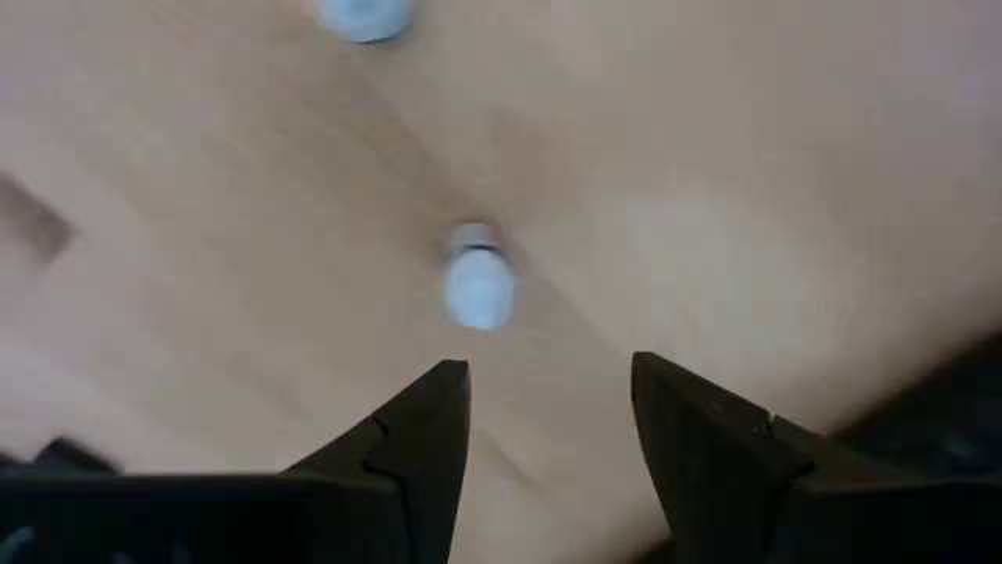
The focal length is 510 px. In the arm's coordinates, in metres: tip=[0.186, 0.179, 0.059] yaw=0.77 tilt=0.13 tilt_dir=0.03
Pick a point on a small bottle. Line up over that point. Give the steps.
Small bottle: at (478, 276)
Going straight down, the gripper lands at: (516, 249)
Gap right in the picture ≈ -0.014 m
Gap up in the picture ≈ -0.002 m
Picture right, in the arm's axes = (cos(yaw), sin(yaw)) = (cos(0.77), sin(0.77)) = (0.718, 0.696)
Picture up, in the arm's axes = (-sin(yaw), cos(yaw)) = (-0.696, 0.718)
Move = gap right × picture right + gap up × picture up = -0.014 × (0.718, 0.696) + (-0.002) × (-0.696, 0.718) = (-0.009, -0.011) m
Target = tip + move = (0.186, 0.179) + (-0.009, -0.011) = (0.177, 0.168) m
Distance to move = √((-0.009)² + (-0.011)²) = 0.014 m
Already lined up (within 0.02 m)? 0.014 < 0.02, so yes
